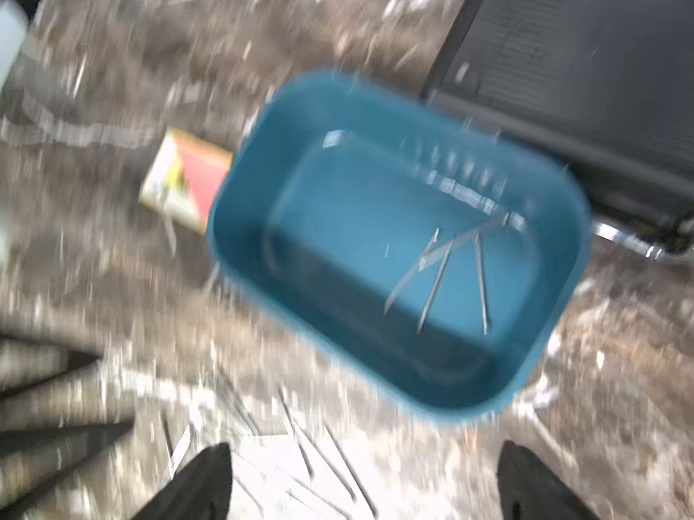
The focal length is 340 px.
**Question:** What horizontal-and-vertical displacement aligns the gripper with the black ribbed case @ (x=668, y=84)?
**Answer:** Right 0.18 m, up 0.09 m

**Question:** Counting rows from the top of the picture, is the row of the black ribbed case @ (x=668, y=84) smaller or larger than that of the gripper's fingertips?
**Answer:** Smaller

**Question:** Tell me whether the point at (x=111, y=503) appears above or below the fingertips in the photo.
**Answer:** Below

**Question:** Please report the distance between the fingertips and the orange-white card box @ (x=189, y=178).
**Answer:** 0.31 m

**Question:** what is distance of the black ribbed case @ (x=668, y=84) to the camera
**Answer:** 0.20 m

